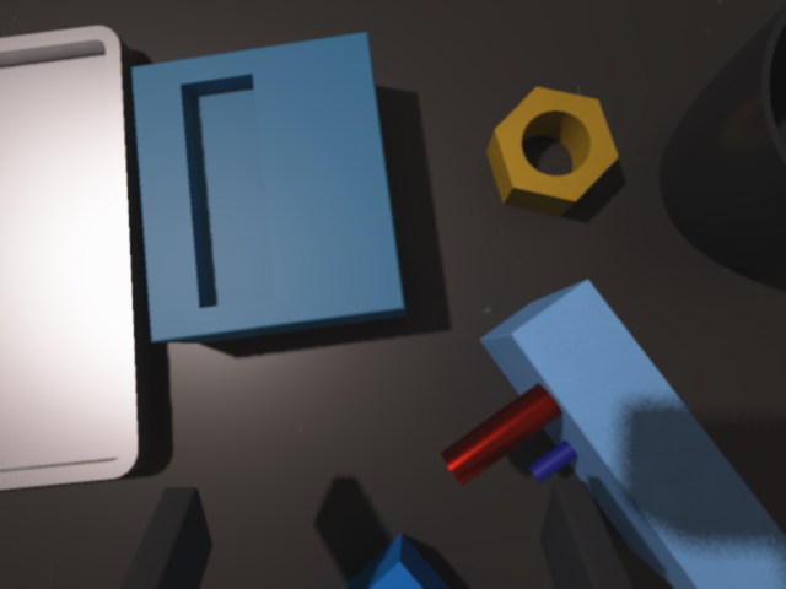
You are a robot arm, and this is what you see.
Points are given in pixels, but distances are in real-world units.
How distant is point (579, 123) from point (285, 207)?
0.11 m
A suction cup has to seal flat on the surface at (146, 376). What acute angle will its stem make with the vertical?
90 degrees
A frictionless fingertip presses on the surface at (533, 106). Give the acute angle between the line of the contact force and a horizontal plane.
90 degrees
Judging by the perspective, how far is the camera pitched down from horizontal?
83 degrees
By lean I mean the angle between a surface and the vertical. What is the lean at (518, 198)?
0 degrees
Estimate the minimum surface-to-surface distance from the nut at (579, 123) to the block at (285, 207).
0.04 m
